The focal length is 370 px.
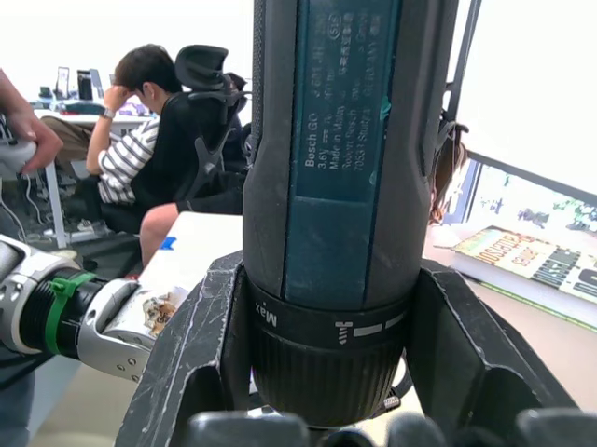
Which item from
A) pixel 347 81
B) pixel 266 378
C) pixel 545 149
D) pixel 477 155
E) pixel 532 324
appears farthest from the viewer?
pixel 477 155

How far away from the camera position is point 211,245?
0.525 m

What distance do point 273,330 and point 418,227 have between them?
0.034 m

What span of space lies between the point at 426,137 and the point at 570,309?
0.472 metres

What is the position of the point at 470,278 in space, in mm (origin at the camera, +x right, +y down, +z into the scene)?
(231, 79, 497)

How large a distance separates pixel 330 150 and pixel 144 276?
1.384 feet

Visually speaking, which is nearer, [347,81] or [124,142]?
[347,81]

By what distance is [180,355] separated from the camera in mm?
58

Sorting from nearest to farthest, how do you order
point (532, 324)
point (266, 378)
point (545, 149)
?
1. point (266, 378)
2. point (532, 324)
3. point (545, 149)

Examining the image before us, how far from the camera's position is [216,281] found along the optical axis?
0.069 m

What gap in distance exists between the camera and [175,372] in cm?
5.6

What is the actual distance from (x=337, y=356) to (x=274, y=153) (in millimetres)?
40

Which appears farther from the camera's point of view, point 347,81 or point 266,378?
point 266,378

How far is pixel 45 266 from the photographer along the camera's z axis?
23.9 centimetres

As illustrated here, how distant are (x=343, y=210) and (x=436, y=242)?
58.4 cm

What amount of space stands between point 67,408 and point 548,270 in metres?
0.536

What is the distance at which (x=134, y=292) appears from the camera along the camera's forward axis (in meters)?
0.240

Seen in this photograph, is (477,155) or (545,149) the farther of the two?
(477,155)

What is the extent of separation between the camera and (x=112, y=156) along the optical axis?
4.414 feet

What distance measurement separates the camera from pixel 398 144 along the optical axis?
2.40 inches

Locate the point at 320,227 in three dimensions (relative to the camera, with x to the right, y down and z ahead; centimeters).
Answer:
(0.3, 0.1, 6.3)

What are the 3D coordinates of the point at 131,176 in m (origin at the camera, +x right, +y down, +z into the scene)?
(-0.640, -0.168, 1.386)

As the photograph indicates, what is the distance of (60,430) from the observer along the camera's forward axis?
253 mm
